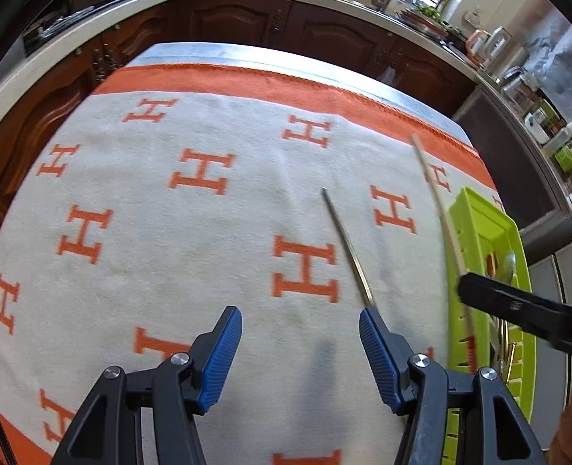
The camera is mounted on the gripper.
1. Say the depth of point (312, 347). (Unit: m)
Estimated at 0.144 m.
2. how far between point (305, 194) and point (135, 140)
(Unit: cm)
Around 17.1 cm.
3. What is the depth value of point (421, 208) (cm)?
Roughly 23.0 cm from the viewpoint.
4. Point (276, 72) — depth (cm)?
About 29.5 cm from the camera.
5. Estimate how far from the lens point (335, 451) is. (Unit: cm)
Looks like 11.0 cm.
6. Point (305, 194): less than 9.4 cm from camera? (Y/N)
N
